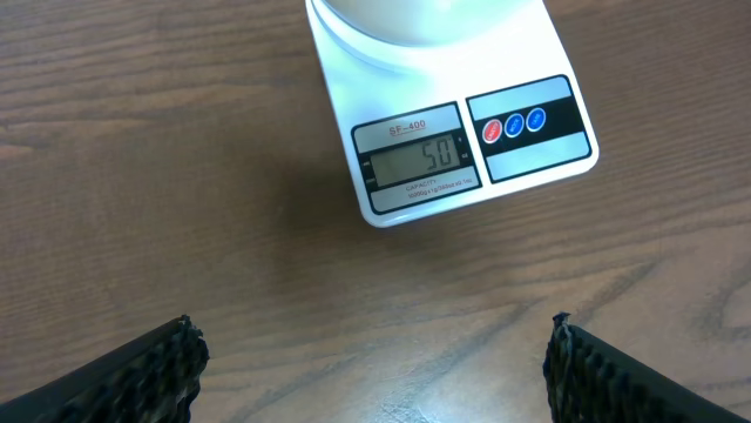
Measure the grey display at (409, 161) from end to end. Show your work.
Real size ≈ 5.1 cm
Edge pixels: (373, 171), (455, 149)
Size in pixels = √((455 − 373)² + (171 − 149)²) = 85 px
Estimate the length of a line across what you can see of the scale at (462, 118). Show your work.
Real size ≈ 14.9 cm
Edge pixels: (336, 116), (565, 54)
Size in pixels = √((565 − 336)² + (116 − 54)²) = 237 px
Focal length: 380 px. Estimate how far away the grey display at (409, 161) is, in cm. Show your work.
Depth = focal length × real size ÷ size in pixels = 380 × 5.1 ÷ 85 = 22.8 cm
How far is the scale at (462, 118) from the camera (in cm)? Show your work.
Depth = focal length × real size ÷ size in pixels = 380 × 14.9 ÷ 237 = 23.9 cm
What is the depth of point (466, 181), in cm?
22.7
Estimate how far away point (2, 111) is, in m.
0.250
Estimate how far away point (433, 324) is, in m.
0.223
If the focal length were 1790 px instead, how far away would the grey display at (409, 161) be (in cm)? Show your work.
Depth = focal length × real size ÷ size in pixels = 1790 × 5.1 ÷ 85 = 107.4 cm
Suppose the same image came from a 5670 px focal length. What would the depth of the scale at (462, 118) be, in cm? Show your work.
Depth = focal length × real size ÷ size in pixels = 5670 × 14.9 ÷ 237 = 356.5 cm
